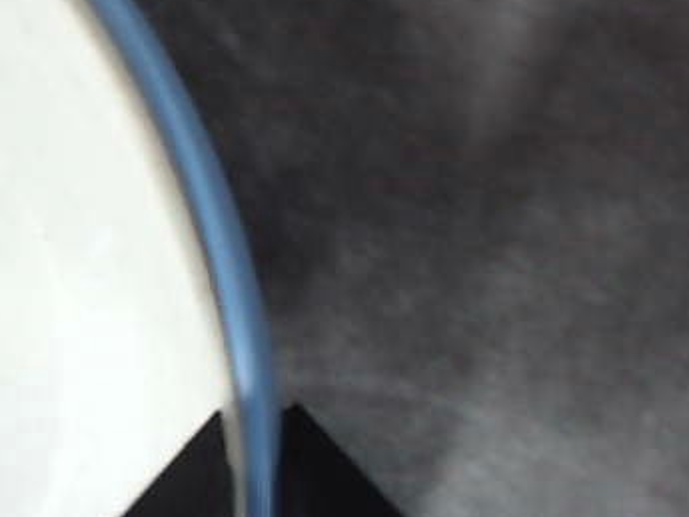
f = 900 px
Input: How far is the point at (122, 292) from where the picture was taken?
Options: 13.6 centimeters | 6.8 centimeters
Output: 13.6 centimeters
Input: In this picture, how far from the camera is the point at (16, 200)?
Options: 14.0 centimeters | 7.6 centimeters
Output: 14.0 centimeters
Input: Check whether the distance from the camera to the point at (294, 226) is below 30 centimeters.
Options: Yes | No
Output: Yes
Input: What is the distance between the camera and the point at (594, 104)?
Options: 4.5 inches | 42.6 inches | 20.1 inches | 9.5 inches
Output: 4.5 inches
